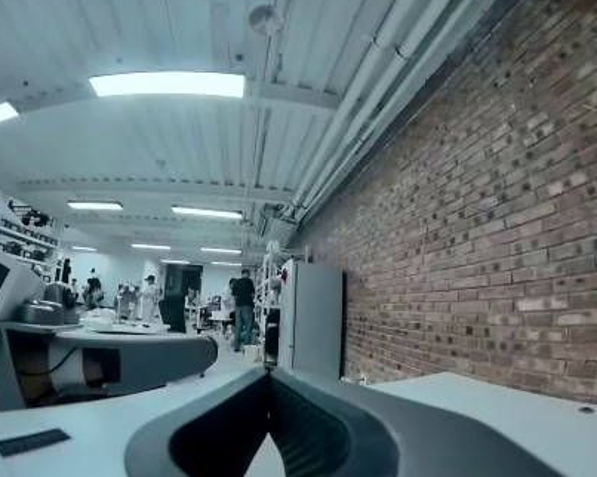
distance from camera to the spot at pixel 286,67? About 166.8 cm.
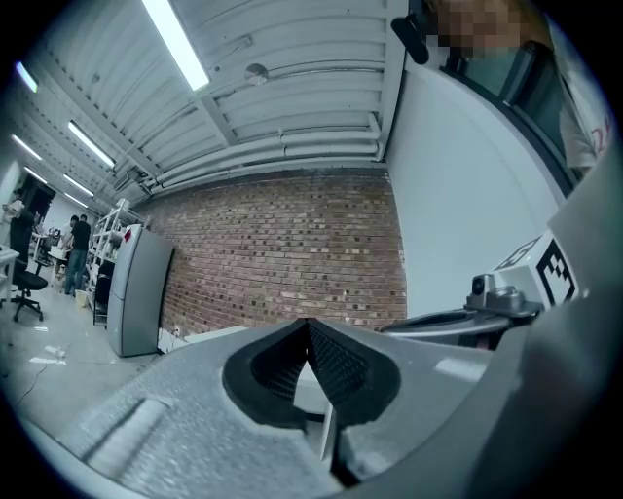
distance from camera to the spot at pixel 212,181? About 196.2 cm.
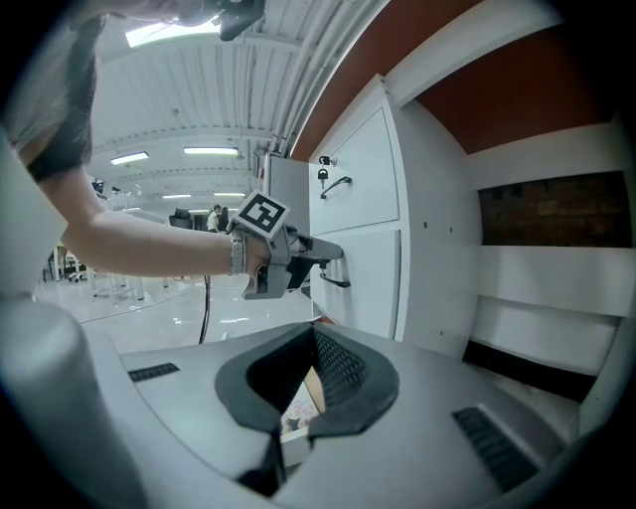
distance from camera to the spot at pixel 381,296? About 19.7 cm.
